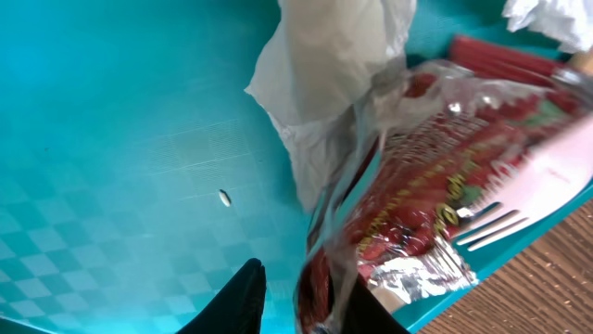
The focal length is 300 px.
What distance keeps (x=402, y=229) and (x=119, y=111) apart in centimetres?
9.5

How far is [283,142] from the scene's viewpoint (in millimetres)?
100

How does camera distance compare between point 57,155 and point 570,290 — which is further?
point 570,290

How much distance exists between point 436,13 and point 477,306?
0.137m

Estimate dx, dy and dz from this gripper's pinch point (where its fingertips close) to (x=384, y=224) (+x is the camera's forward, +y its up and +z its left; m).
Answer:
(-0.010, 0.017, -0.026)

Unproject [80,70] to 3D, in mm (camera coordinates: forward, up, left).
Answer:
(91, 30, 66)

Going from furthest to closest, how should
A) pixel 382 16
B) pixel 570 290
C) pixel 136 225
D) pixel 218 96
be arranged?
pixel 570 290
pixel 136 225
pixel 218 96
pixel 382 16

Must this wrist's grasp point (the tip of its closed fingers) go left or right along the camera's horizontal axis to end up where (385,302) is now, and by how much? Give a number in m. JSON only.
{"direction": "right", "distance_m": 0.031}

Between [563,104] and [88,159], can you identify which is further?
[88,159]

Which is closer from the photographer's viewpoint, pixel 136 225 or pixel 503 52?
pixel 503 52

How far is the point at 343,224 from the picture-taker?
0.270 feet

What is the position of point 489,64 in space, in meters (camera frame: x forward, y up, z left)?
(0.080, 0.028, -0.051)

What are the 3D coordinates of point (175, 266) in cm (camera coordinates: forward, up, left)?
(13.0, -4.3, 5.3)

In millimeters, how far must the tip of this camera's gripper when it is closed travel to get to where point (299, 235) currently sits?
26

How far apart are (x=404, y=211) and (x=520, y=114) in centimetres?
3.8

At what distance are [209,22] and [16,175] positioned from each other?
93mm

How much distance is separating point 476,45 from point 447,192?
4.0 cm

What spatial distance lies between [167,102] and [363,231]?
0.237 feet

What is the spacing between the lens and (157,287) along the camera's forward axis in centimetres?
13.6

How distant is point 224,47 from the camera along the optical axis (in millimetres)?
87

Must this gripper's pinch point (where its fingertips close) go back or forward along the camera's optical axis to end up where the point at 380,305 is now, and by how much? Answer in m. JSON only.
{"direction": "back", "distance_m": 0.030}

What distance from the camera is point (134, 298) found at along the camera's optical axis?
0.140 metres

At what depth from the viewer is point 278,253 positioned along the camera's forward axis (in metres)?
0.125

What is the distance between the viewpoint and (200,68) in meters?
0.090

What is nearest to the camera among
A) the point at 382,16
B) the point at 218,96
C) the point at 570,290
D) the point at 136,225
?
the point at 382,16

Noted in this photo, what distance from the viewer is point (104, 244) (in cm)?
12.4

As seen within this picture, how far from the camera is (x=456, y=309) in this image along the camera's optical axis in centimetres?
14.7
